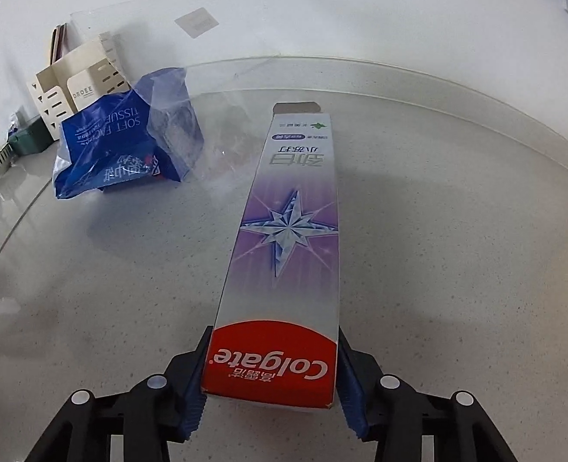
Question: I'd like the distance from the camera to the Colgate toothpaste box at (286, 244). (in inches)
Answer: Approximately 4.6 in.

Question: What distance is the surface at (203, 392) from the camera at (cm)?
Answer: About 7.8 cm from the camera.

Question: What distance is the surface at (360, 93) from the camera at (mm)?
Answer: It's about 345 mm away.

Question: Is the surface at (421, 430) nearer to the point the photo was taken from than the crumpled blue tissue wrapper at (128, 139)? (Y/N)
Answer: Y

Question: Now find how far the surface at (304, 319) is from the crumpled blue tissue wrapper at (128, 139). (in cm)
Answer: Best guess: 18.8 cm.

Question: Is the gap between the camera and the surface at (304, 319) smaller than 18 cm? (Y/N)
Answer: Y

